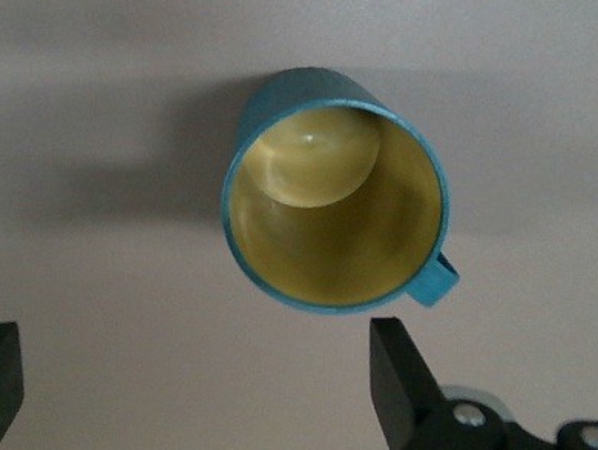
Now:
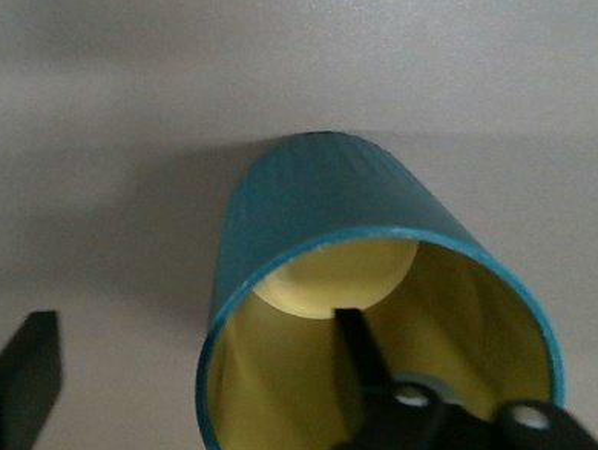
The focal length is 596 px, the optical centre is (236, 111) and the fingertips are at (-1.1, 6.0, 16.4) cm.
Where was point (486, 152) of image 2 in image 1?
[428, 84]
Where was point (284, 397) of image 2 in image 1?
[283, 245]
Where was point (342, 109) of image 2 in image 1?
[322, 51]
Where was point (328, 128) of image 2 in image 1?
[312, 64]
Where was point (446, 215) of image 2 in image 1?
[386, 108]
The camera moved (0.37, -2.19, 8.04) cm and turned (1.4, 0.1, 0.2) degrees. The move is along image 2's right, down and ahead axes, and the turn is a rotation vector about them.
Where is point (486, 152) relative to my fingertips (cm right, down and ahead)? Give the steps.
Same point in image 1: (428, 84)
Lens distortion: small
Without the rotation = (428, 84) rotated by (-1.4, -0.1, -0.2) degrees = (427, 98)
Disparity in x = 427 - 486 = -59 px
Pixels from centre = 427 - 236 = 191 px
Depth = (focal length · move right - pixels from centre · move ahead) / disparity = (596 · 0.37 - 191 · 8.04) / (-59) = (220.52 - 1535.64) / (-59) = -1315.12 / (-59) = 22.3 cm
Right of the camera = (x - centre x) · depth / focal length = (486 - 236) · 22.3 / 596 = 9.4 cm
Down from the camera = (y - centre y) · depth / focal length = (152 - 111) · 22.3 / 596 = 1.5 cm
From the fingertips = (right, down, depth) - fingertips = (9.4, 1.5, 22.3) - (-1.1, 6.0, 16.4) = (10.5, -4.5, 5.9) cm
Would the fingertips close on that exact spot? no
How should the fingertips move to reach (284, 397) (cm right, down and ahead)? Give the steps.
Same point in image 1: (283, 245)
Lens distortion: small
Without the rotation = (283, 245) rotated by (-1.4, -0.1, -0.2) degrees = (283, 260)
Disparity in y = 260 - 397 = -137 px
Pixels from centre = 260 - 111 = 149 px
Depth = (focal length · move down - pixels from centre · move ahead) / disparity = (596 · (-2.19) - 149 · 8.04) / (-137) = (-1305.24 - 1197.96) / (-137) = -2503.2 / (-137) = 18.3 cm
Right of the camera = (x - centre x) · depth / focal length = (284 - 236) · 18.3 / 596 = 1.5 cm
Down from the camera = (y - centre y) · depth / focal length = (397 - 111) · 18.3 / 596 = 8.8 cm
From the fingertips = (right, down, depth) - fingertips = (1.5, 8.8, 18.3) - (-1.1, 6.0, 16.4) = (2.6, 2.8, 1.9) cm
Would the fingertips close on that exact spot? no
